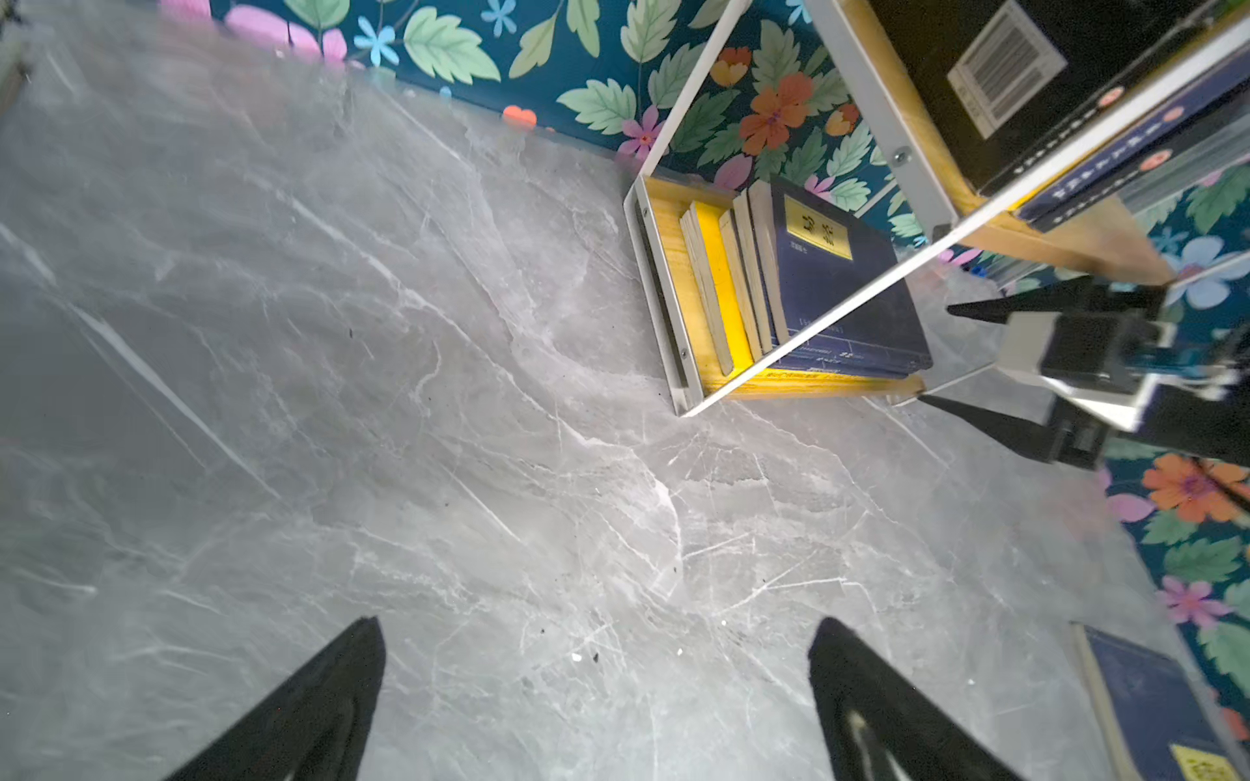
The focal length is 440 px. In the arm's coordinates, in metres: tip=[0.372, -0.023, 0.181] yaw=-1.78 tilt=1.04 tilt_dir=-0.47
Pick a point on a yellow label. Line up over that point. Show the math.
Yellow label: at (809, 226)
Where the gripper would land: (468, 657)
Error right in the image ~ 0.217 m
Error up in the image ~ 0.286 m
Image right, in the arm's axes = (cos(yaw), sin(yaw)) = (cos(-1.78), sin(-1.78)) = (-0.208, -0.978)
Image up, in the arm's axes = (-sin(yaw), cos(yaw)) = (0.978, -0.208)
Move = error right * image right + error up * image up = 0.217 * (-0.208, -0.978) + 0.286 * (0.978, -0.208) = (0.235, -0.272) m
Goal = tip + move = (0.372, -0.023) + (0.235, -0.272) = (0.607, -0.295) m
Length of the move = sqrt(0.235**2 + (-0.272)**2) = 0.359 m
Lined up before moving (within 0.02 m)? 0.359 >= 0.02, so no
